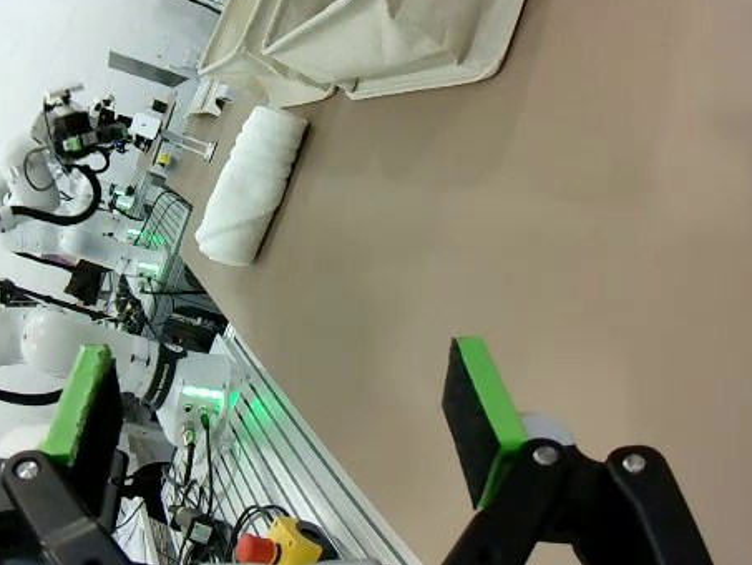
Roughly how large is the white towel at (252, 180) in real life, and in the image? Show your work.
Physical size ~ 21.0 cm
Edges: (217, 262), (284, 111)
Apparent size = sqrt((284 - 217)**2 + (262 - 111)**2) = 165 px
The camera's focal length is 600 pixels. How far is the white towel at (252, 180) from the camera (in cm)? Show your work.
Depth = focal length * physical size / apparent size = 600 * 21.0 / 165 = 76.4 cm
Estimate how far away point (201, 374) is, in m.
1.081
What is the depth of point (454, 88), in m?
0.486
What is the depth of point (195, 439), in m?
1.060
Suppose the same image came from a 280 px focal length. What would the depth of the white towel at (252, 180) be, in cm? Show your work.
Depth = focal length * physical size / apparent size = 280 * 21.0 / 165 = 35.6 cm
